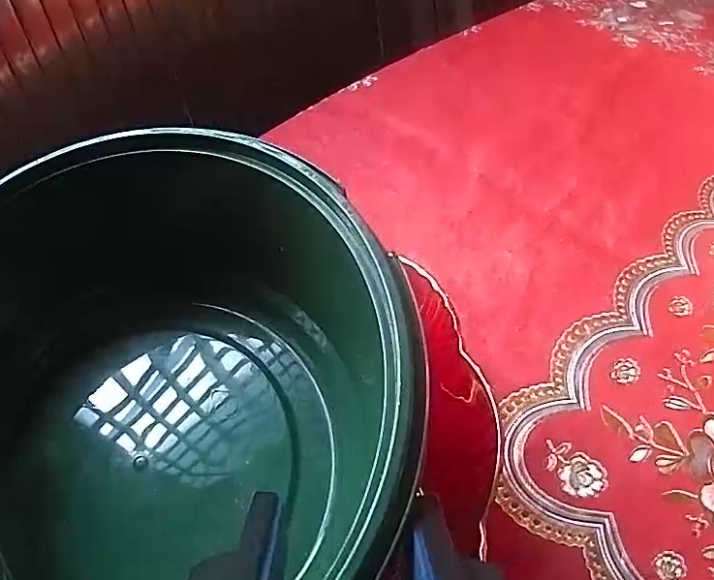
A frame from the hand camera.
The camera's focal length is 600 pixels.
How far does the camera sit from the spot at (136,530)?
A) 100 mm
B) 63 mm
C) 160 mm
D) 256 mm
C

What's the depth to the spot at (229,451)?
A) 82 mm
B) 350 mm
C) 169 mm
C

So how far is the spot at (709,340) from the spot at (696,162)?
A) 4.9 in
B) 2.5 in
A

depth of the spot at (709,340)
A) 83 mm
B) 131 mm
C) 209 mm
C

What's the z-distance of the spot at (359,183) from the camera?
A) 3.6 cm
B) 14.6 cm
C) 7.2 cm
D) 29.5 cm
D

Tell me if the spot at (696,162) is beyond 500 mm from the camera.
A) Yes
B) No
B

